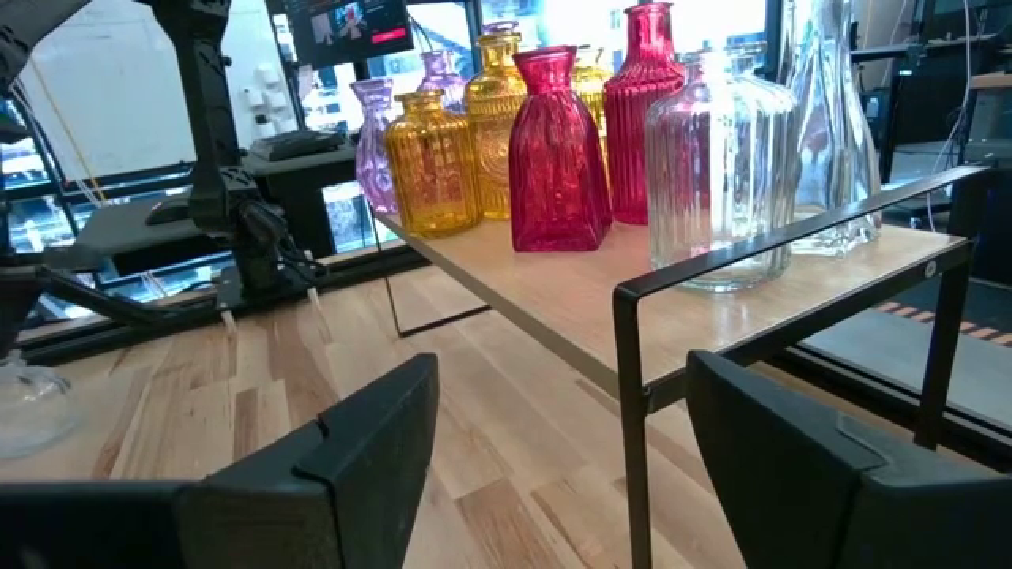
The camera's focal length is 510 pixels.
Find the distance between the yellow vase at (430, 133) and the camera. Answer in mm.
342 mm or so.
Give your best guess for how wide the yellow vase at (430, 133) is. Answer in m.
Best guess: 0.058 m.
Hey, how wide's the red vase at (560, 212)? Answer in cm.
My estimate is 5.1 cm.
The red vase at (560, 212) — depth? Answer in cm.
Estimated at 29.4 cm.
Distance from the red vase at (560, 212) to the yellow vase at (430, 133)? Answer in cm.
~11.3 cm
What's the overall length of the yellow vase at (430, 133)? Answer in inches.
My estimate is 3.8 in.
